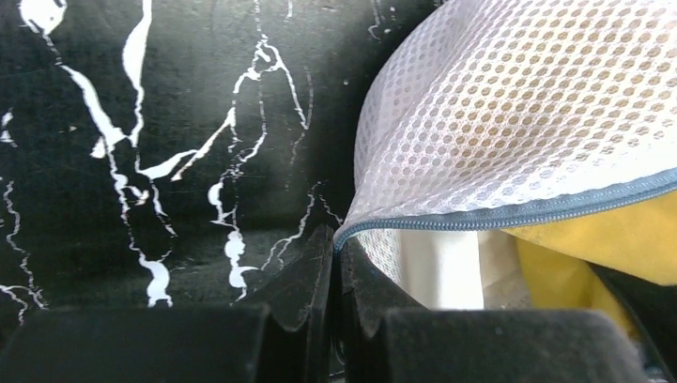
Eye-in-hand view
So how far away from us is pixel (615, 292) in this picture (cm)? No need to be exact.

About 15 cm

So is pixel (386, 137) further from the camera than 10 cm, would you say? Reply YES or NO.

YES

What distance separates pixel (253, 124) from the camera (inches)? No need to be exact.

About 7 in

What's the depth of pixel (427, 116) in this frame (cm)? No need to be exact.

About 12 cm

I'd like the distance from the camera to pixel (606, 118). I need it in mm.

About 106 mm

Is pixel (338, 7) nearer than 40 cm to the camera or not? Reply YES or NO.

YES

